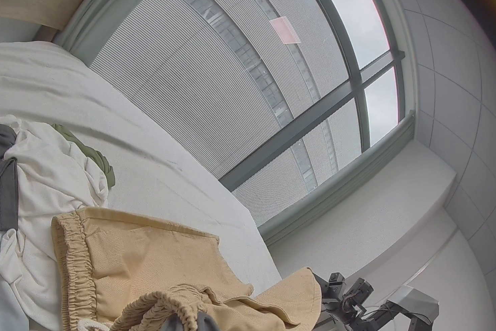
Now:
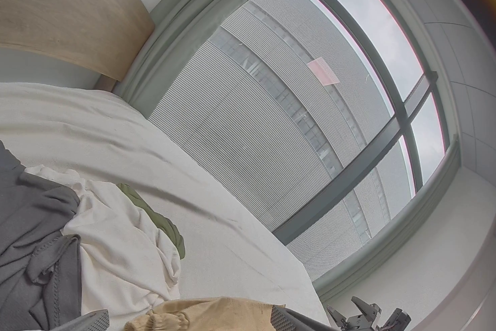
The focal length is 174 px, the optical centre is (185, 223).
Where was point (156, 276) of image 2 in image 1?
[82, 189]
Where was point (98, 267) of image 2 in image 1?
[31, 179]
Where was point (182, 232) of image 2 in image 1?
[114, 164]
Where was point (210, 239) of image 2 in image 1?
[145, 174]
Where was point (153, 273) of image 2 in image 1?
[79, 186]
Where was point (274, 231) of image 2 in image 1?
[221, 177]
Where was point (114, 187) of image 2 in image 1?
[48, 126]
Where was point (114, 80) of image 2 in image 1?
[55, 30]
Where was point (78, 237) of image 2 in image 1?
[15, 159]
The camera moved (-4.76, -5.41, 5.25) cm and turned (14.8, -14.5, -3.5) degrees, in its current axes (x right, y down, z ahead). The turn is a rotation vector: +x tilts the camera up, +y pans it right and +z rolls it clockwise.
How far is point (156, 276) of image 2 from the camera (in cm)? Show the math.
Match in image 1: (82, 189)
Lens distortion: too large to triangulate
Estimated depth ≈ 19.2 cm
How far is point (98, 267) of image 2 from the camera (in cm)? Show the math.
Match in image 1: (31, 179)
Lens distortion: too large to triangulate
Estimated depth ≈ 14.9 cm
